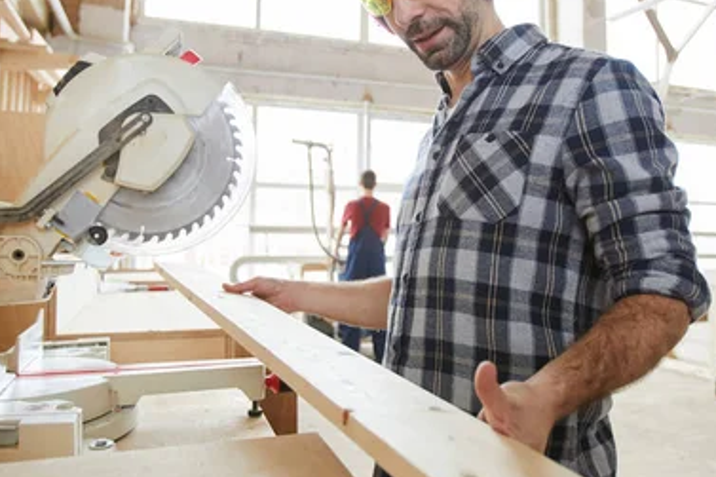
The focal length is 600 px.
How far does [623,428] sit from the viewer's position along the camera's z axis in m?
3.29

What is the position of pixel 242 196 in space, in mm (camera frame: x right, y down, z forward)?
(-244, -90, 1289)

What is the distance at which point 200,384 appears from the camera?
1809mm

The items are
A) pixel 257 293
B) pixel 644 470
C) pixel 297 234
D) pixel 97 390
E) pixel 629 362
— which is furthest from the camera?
pixel 297 234

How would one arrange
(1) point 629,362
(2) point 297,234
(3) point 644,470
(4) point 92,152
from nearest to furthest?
(1) point 629,362 → (4) point 92,152 → (3) point 644,470 → (2) point 297,234

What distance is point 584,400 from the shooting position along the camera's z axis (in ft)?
2.31

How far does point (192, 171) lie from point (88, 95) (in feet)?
0.75

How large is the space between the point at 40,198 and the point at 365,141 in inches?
222

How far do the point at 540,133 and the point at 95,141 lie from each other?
30.8 inches

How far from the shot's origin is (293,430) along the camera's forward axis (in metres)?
1.79

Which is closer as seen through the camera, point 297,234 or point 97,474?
point 97,474

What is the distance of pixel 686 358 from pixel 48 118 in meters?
5.10

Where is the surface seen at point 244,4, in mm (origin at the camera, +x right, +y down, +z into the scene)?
(-1196, -2471, 6312)

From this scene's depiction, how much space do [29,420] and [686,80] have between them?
30.1ft

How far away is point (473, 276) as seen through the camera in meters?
0.95

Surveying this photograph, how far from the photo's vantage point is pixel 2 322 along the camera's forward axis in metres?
2.21

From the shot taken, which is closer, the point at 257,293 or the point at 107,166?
the point at 107,166

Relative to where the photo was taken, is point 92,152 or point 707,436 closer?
point 92,152

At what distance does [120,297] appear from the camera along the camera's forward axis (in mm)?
3461

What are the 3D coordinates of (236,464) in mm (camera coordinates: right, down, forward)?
(-154, 287, 797)

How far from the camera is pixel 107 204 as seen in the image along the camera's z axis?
3.79 feet

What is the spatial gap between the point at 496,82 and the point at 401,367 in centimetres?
52

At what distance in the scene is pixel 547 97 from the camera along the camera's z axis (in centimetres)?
92
